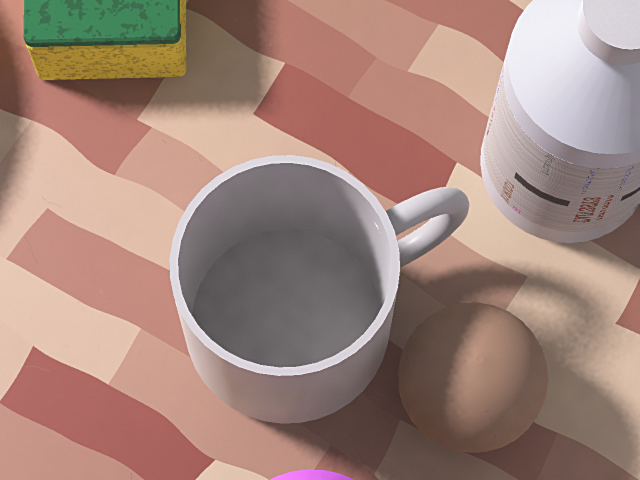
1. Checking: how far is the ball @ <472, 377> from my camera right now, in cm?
63.3 cm
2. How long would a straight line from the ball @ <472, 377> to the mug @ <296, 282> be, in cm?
9.7 cm
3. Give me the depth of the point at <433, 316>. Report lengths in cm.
65.6 cm
